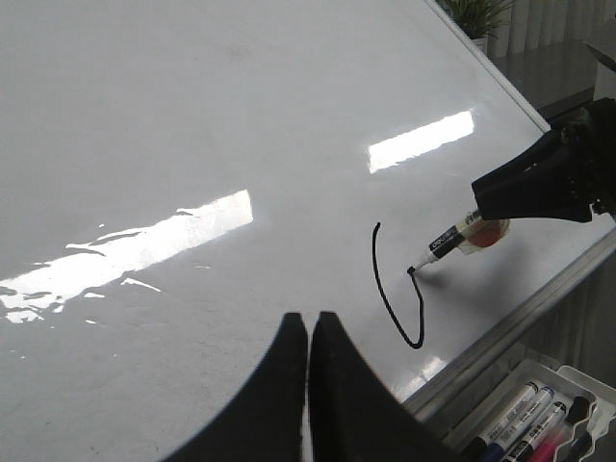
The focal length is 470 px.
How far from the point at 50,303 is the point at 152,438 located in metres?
0.100

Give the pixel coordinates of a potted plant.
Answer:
(476,14)

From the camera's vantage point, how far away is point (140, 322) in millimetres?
300

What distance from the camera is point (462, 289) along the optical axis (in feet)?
1.351

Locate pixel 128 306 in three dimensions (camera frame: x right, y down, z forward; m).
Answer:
(-0.114, 0.060, 0.302)

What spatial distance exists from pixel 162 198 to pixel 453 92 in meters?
0.352

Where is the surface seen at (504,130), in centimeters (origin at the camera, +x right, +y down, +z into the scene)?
(22.1, -9.2, 53.8)

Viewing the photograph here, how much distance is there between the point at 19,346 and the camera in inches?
10.65

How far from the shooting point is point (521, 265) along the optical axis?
0.454 meters

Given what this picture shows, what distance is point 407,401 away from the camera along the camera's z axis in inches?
13.23

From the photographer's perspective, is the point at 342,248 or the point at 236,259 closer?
the point at 236,259

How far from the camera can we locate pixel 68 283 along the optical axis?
29.7 centimetres

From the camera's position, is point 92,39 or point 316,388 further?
point 92,39

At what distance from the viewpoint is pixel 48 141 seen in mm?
339

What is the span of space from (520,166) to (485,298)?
12.2 centimetres

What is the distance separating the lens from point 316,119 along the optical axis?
0.441 m

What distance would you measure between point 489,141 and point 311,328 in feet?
1.548

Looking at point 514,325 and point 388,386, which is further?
point 514,325
